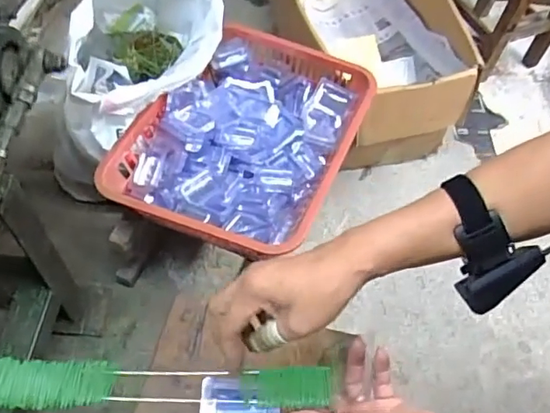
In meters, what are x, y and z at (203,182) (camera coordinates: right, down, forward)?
(-0.137, -0.047, 1.001)

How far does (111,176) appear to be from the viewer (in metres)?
0.976

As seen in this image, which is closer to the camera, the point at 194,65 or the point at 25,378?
the point at 25,378

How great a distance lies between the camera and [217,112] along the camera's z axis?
3.452 ft

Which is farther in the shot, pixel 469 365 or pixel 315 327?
pixel 469 365

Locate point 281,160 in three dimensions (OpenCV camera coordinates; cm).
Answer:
(1.4, -9.7, 110.1)

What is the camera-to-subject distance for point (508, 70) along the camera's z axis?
1843 mm

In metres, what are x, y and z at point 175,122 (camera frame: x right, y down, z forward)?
(-0.194, -0.164, 1.019)

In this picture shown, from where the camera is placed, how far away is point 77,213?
51.35 inches

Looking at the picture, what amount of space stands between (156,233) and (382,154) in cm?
64.2

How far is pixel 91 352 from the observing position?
1.125 meters

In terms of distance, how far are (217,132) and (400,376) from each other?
26.01 inches

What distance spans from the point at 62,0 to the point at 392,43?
3.613 feet

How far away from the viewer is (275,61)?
1157 mm

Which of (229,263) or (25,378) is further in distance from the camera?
(229,263)

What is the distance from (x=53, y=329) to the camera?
1.099 m

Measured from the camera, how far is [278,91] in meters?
1.118

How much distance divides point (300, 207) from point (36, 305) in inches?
20.68

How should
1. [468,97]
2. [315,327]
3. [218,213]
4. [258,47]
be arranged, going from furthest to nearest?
[468,97]
[258,47]
[218,213]
[315,327]

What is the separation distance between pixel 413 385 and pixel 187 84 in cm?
80.4

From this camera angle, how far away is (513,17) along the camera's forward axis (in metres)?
1.572

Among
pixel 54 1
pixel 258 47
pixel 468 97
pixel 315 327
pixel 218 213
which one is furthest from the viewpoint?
pixel 54 1

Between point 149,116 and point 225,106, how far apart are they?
0.155 meters
